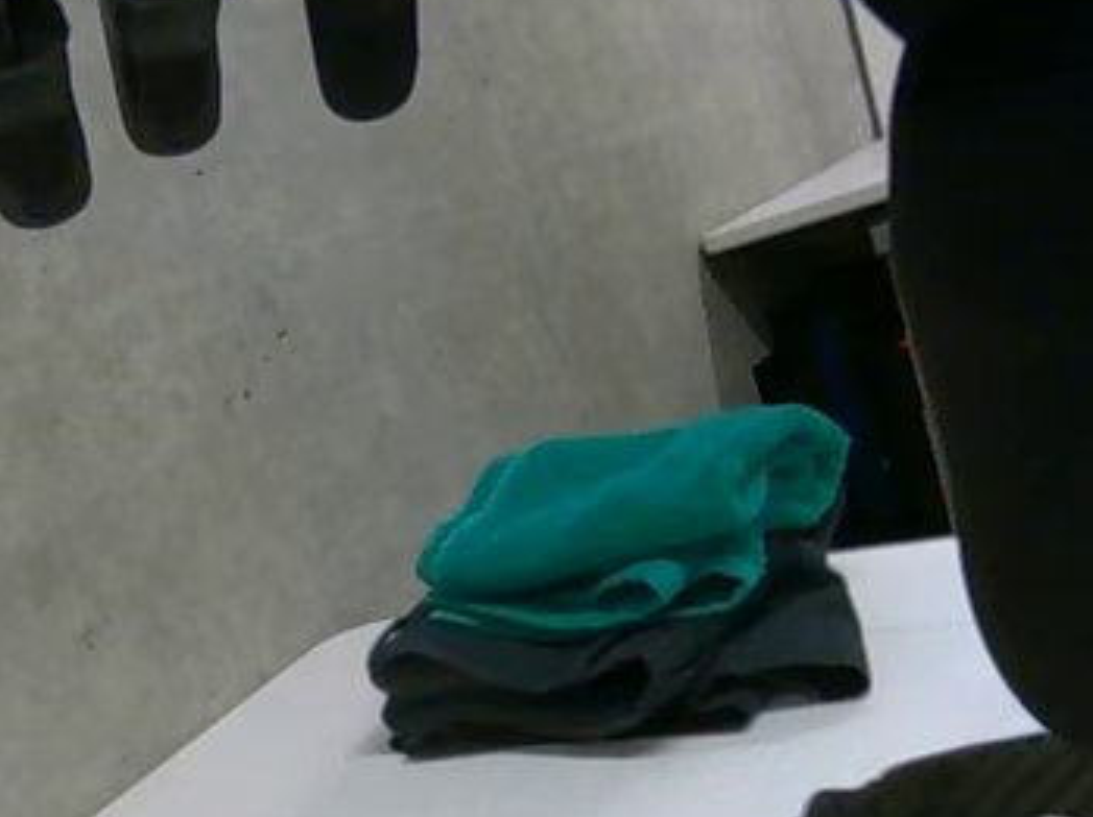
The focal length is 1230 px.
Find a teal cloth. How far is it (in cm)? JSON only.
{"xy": [580, 536], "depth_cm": 63.3}
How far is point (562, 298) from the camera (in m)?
1.414
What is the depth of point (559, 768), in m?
0.625
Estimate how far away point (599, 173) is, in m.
1.527
